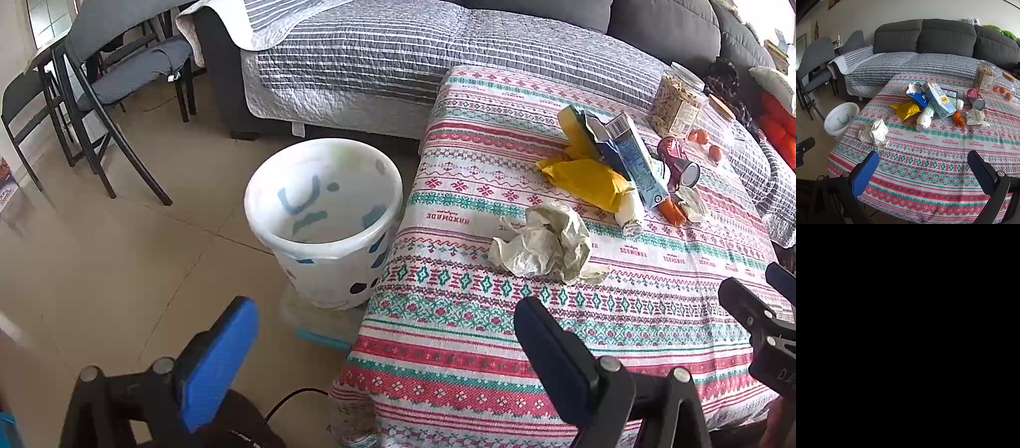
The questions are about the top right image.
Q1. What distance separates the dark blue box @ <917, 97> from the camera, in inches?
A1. 11.2 in

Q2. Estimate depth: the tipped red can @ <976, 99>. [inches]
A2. 12.4 in

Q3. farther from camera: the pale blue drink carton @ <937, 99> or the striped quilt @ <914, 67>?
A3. The striped quilt

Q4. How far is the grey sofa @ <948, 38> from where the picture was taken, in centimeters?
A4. 76.4 cm

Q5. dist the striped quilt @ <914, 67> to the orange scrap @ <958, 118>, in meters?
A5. 0.449 m

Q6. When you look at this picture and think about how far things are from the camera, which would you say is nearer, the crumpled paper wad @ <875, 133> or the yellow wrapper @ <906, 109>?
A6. The crumpled paper wad

